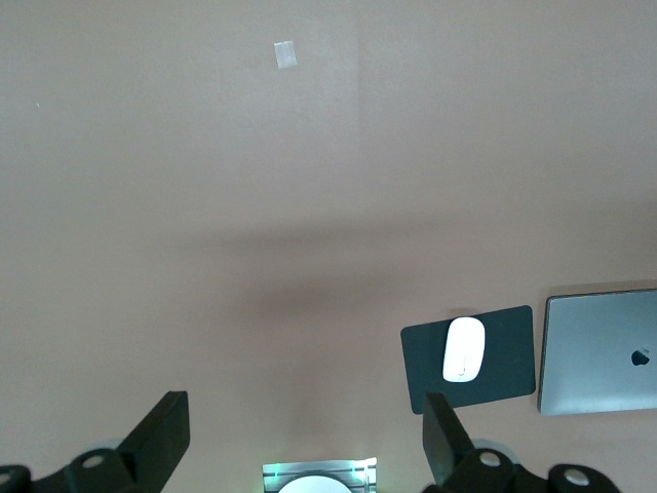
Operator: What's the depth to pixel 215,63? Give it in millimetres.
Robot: Pixel 215,63 sits about 506 millimetres away.
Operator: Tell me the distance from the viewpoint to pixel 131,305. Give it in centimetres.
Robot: 59.6 centimetres, roughly.
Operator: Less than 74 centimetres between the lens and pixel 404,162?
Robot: yes
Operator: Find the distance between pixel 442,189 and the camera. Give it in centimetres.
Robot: I'd say 55.9 centimetres.
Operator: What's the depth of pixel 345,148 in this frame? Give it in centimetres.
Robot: Looks like 54.0 centimetres.
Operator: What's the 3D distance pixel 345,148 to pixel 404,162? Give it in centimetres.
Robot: roughly 8.4 centimetres
